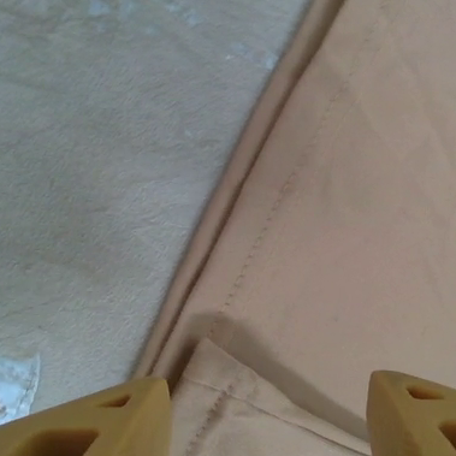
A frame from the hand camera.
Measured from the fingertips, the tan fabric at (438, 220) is 9.4 cm away.
